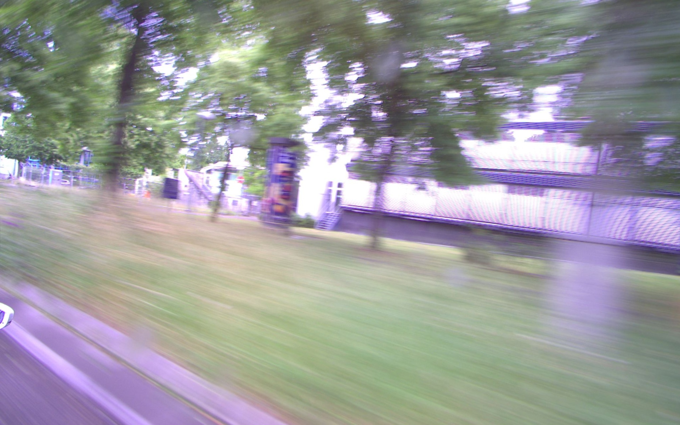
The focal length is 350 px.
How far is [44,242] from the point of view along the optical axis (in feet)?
13.5

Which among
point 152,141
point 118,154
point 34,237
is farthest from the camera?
point 152,141

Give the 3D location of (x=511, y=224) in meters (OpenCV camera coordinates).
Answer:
(11.78, 0.19, 24.25)

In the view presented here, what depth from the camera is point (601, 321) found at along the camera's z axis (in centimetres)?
341

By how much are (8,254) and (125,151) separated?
2245 millimetres

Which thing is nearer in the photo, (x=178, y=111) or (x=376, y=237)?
(x=178, y=111)

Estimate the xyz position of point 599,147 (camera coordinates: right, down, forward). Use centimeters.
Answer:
(257, -72, 348)

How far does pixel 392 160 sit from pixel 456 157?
368 centimetres

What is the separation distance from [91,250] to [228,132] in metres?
15.5

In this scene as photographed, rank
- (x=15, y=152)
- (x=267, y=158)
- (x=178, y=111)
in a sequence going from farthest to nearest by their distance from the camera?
1. (x=15, y=152)
2. (x=267, y=158)
3. (x=178, y=111)

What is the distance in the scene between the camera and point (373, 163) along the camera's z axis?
1568 cm

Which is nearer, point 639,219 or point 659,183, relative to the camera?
point 659,183

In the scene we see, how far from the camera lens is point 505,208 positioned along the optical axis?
24271 millimetres

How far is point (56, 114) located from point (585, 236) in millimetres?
15682

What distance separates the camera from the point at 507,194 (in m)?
24.2

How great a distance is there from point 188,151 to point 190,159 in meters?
0.42

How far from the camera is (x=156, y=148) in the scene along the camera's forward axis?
101 ft

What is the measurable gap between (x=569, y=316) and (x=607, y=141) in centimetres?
172

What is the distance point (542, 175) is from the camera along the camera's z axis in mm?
23377

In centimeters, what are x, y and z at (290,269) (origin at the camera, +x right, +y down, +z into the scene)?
(-72, 65, 495)

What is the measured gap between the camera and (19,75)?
33.0 feet

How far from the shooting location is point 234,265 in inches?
197

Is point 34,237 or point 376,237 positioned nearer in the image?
point 34,237
